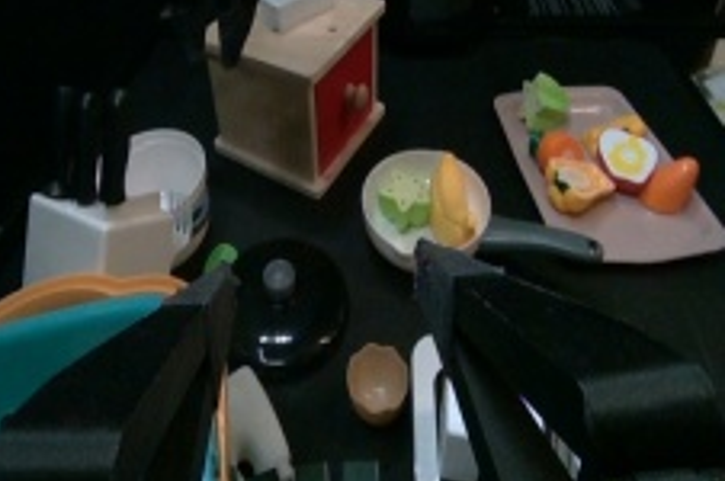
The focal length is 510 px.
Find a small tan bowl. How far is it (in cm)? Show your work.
Pixel: (376, 376)
Edges: (348, 384), (409, 384)
Size in pixels = 409 - 348 = 61 px
Physical size ~ 4.2 cm
Depth = focal length * physical size / size in pixels = 510 * 4.2 / 61 = 35.1 cm
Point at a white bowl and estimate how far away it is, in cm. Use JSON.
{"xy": [399, 248], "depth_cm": 42.4}
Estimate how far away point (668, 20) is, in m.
0.66
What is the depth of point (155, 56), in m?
0.72
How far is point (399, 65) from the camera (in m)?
0.64
